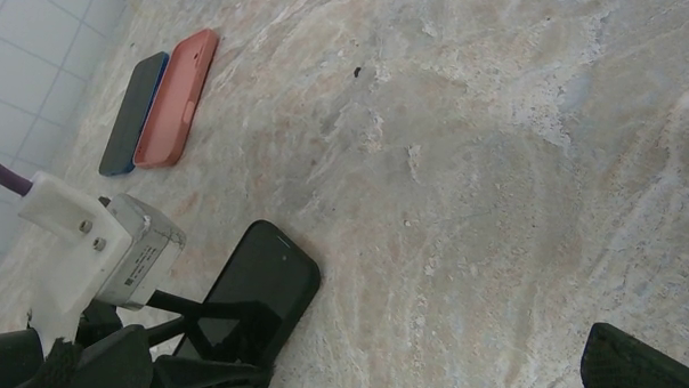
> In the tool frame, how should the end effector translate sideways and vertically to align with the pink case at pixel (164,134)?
Left: 0.20 meters, down: 0.08 meters.
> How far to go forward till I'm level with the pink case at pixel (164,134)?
0.35 meters.
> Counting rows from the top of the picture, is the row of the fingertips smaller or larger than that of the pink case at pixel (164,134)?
Larger.
